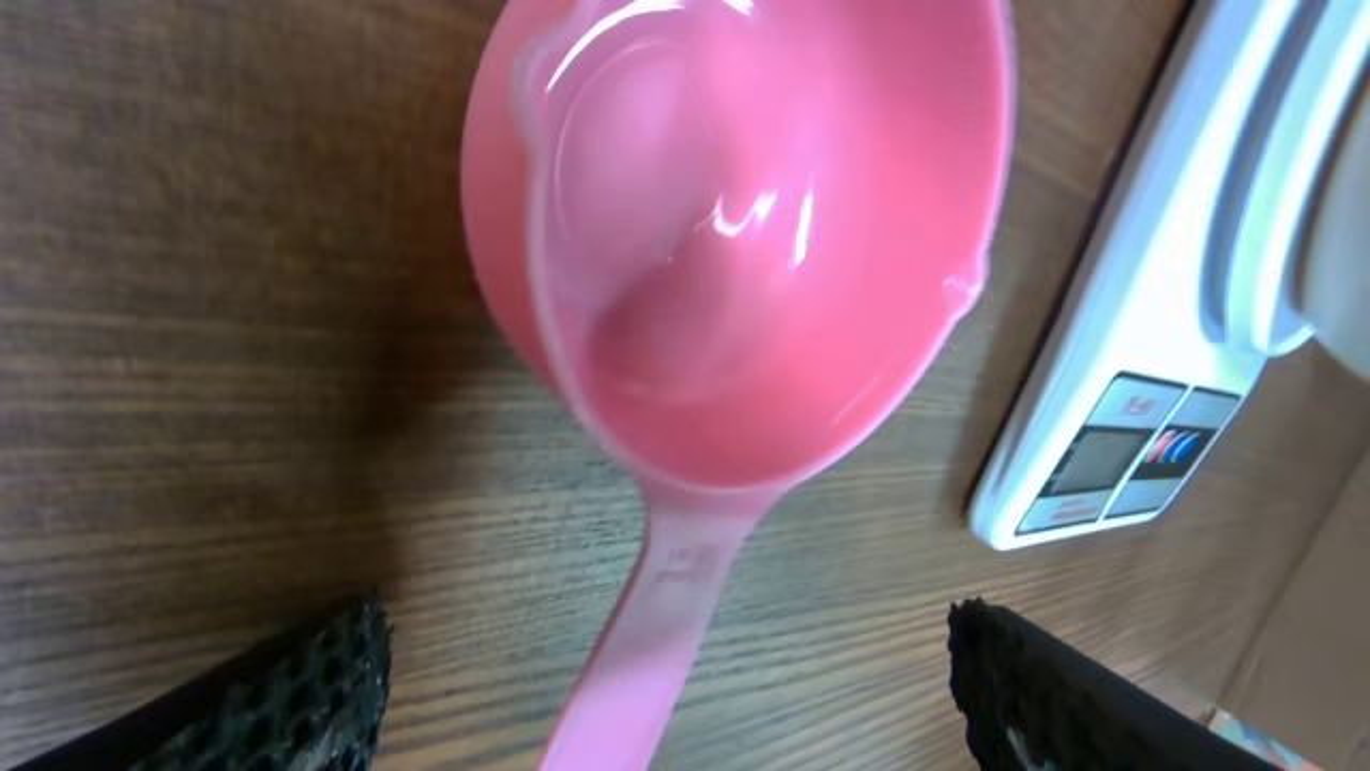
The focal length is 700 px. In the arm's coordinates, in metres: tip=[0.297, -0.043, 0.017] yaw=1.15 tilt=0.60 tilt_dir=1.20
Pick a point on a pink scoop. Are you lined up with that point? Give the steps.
Pink scoop: at (763, 135)
Where the gripper would land if lowered vertically: (679, 632)
Offset right in the picture: about 0.031 m
Offset up in the picture: about 0.061 m
Picture right, in the arm's axes = (cos(yaw), sin(yaw)) = (cos(1.15), sin(1.15)) = (0.408, 0.913)
Picture up, in the arm's axes = (-sin(yaw), cos(yaw)) = (-0.913, 0.408)
Move = offset right * picture right + offset up * picture up = 0.031 * (0.408, 0.913) + 0.061 * (-0.913, 0.408) = (-0.043, 0.053) m
New position = tip + move = (0.297, -0.043) + (-0.043, 0.053) = (0.254, 0.010) m
Length of the move = sqrt((-0.043)^2 + 0.053^2) = 0.068 m
Lined up (within 0.02 m)? 0.068 >= 0.02, so no
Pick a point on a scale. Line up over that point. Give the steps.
Scale: at (1182, 313)
Where the gripper would land if lowered vertically: (679, 632)
Offset right in the picture: about 0.179 m
Offset up in the picture: about 0.010 m
Picture right, in the arm's axes = (cos(yaw), sin(yaw)) = (cos(1.15), sin(1.15)) = (0.408, 0.913)
Picture up, in the arm's axes = (-sin(yaw), cos(yaw)) = (-0.913, 0.408)
Move = offset right * picture right + offset up * picture up = 0.179 * (0.408, 0.913) + 0.010 * (-0.913, 0.408) = (0.064, 0.168) m
New position = tip + move = (0.297, -0.043) + (0.064, 0.168) = (0.361, 0.125) m
Length of the move = sqrt(0.064^2 + 0.168^2) = 0.180 m
Lined up to begin with (within 0.02 m)? 0.180 >= 0.02, so no
